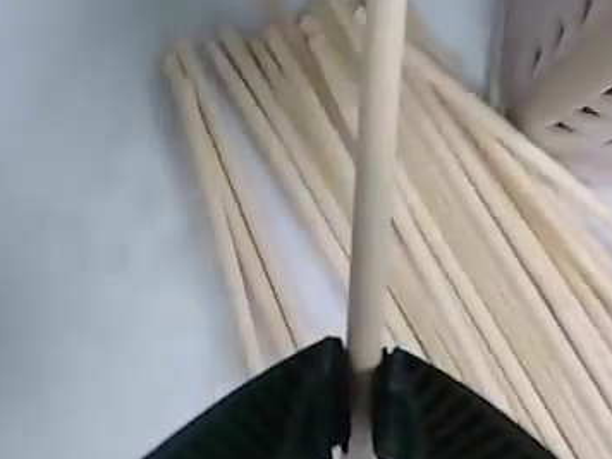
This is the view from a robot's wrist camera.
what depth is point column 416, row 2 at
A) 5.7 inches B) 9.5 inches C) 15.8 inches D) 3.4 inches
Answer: B) 9.5 inches
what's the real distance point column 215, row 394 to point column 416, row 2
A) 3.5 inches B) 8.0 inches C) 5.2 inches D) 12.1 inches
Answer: C) 5.2 inches
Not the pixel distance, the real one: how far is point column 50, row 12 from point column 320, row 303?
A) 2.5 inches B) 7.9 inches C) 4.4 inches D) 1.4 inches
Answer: C) 4.4 inches
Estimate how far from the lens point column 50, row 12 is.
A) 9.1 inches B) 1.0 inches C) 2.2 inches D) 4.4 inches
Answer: A) 9.1 inches
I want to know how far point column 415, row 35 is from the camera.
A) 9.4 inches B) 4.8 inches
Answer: A) 9.4 inches
